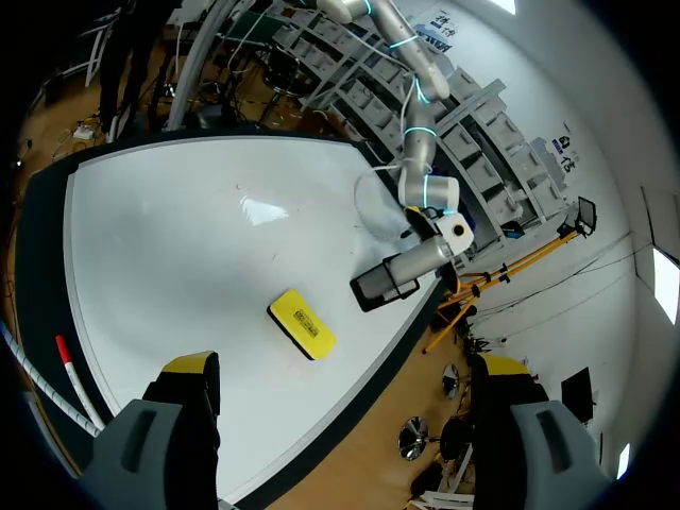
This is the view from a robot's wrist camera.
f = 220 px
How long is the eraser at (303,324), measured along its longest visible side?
11 centimetres

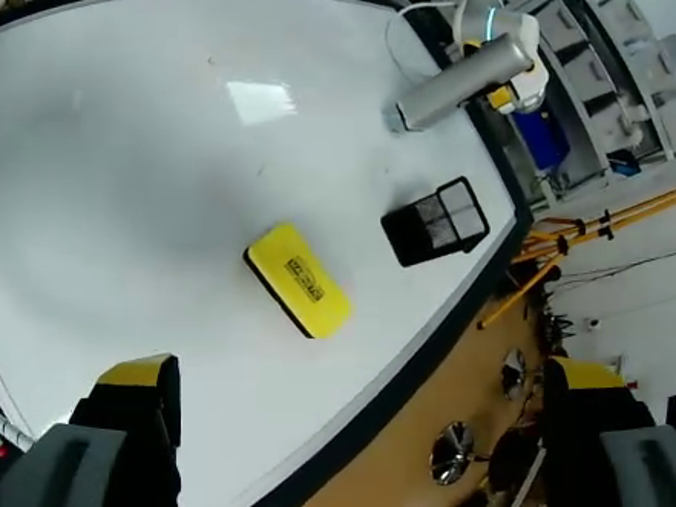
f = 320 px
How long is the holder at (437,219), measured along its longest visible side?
12 centimetres

